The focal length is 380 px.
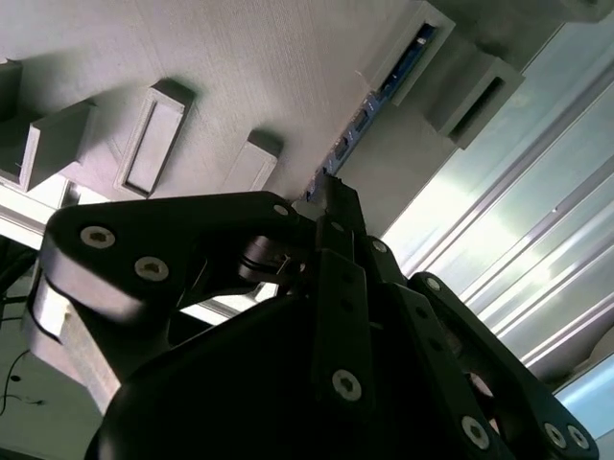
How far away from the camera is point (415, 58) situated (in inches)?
5.52

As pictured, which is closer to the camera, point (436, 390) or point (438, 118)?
point (436, 390)

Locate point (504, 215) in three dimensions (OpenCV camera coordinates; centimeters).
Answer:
(11.0, -0.7, 21.0)

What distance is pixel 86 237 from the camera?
0.08 m

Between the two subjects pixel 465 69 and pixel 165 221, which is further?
pixel 465 69

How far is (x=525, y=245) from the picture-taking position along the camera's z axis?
220 millimetres

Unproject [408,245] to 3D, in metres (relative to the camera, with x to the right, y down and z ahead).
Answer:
(0.060, 0.011, 0.222)

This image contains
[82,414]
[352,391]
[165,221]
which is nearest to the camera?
[352,391]

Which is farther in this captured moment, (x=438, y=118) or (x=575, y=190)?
(x=575, y=190)

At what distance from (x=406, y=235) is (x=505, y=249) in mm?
60

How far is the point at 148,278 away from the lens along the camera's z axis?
74 millimetres

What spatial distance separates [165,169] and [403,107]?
0.12 metres

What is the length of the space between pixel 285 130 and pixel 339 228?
3.02 inches

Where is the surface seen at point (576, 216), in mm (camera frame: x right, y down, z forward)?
(150, -6, 209)

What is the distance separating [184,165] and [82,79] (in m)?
0.06

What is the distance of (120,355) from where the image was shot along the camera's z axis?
68 mm

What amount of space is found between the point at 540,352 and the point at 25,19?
0.35 meters

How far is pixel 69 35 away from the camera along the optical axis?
16.3 centimetres

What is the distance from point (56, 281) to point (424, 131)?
161mm

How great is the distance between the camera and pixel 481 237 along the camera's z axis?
218mm

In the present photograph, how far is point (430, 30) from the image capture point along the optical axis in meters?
0.14

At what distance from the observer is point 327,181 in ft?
0.51

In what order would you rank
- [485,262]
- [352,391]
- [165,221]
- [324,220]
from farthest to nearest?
[485,262] > [324,220] > [165,221] > [352,391]
